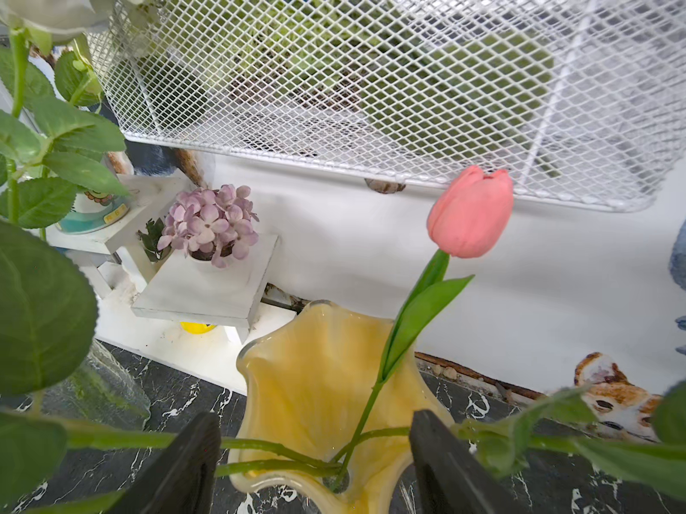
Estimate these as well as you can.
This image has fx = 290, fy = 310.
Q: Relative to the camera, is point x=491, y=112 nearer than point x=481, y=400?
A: yes
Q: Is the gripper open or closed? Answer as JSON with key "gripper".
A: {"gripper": "open"}
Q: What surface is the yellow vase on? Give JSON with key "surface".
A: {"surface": "black marble-patterned surface with white veins"}
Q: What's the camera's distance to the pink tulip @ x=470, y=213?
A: 0.140 m, roughly.
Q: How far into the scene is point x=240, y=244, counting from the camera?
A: It's 0.293 m away.
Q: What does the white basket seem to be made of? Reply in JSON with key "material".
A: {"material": "metal wire mesh"}
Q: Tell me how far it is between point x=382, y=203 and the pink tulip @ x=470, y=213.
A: It's about 0.226 m.
